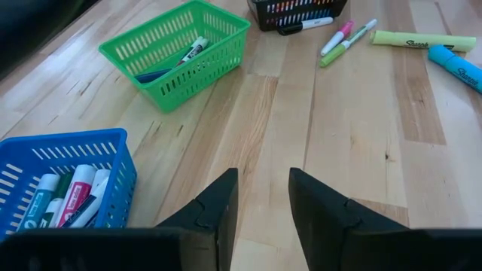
(1) What's the left-right separation from the fingertips to the blue marker at pixel (461, 68)?
Solution: 24.0 centimeters to the right
(2) What's the left-right separation from the fingertips to the pink-capped marker at pixel (343, 32)?
Solution: 13.0 centimeters to the right
(3) What's the left-right separation from the fingertips to the yellow highlighter at pixel (382, 38)?
Solution: 17.7 centimeters to the right
(4) What's the along-axis gap between the gripper tips and the yellow highlighter at pixel (382, 38)?
Solution: 25.6 centimeters
(5) Measured only along the gripper's pointing direction, how far away from the fingertips is the blue marker at pixel (461, 68)?
Solution: 19.2 centimeters
(6) find the forward offset of the pink-capped marker at pixel (343, 32) from the fingertips along the gripper's axis
Solution: 27.3 centimeters
